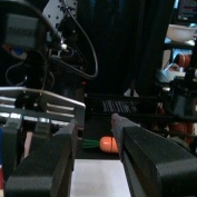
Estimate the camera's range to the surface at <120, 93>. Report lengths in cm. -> 81.4
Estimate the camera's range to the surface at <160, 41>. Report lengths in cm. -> 71.9
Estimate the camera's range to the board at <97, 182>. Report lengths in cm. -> 41.0
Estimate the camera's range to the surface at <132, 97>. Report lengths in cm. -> 76.9
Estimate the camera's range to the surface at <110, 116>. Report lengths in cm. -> 66.0
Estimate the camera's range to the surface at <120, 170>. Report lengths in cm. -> 44.9
